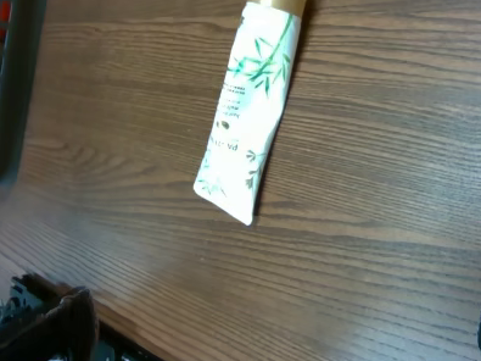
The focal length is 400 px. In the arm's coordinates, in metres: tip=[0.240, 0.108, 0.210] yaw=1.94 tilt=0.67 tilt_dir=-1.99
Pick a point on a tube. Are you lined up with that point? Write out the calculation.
Tube: pixel (247, 112)
Where the gripper would land if it went straight down: (436, 221)
Error right in the picture: about -0.150 m
Error up in the picture: about 0.087 m
Picture right, in the arm's axes = (cos(yaw), sin(yaw)) = (cos(1.94), sin(1.94)) = (-0.361, 0.933)
Picture up, in the arm's axes = (-sin(yaw), cos(yaw)) = (-0.933, -0.361)
Move = error right * picture right + error up * picture up = -0.150 * (-0.361, 0.933) + 0.087 * (-0.933, -0.361) = (-0.027, -0.171) m
Target = tip + move = (0.240, 0.108) + (-0.027, -0.171) = (0.213, -0.063) m
Length of the move = sqrt((-0.027)^2 + (-0.171)^2) = 0.173 m
Lined up (within 0.02 m)? 0.173 >= 0.02, so no
